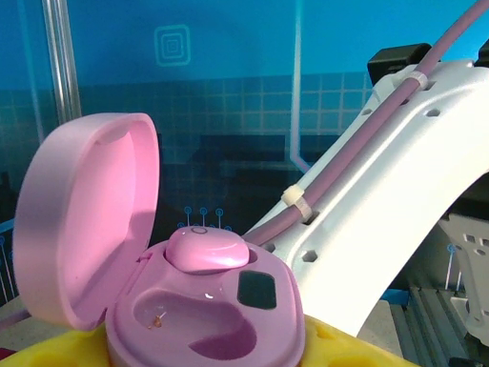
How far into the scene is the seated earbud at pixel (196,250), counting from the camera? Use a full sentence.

From the viewpoint of this photo, the seated earbud at pixel (196,250) is 3.4 inches away.

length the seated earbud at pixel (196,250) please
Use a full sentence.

The longest measurement of the seated earbud at pixel (196,250) is around 0.8 inches.

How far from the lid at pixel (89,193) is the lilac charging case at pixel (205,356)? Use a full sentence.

The actual distance between the lilac charging case at pixel (205,356) and the lid at pixel (89,193) is close to 1.6 inches.

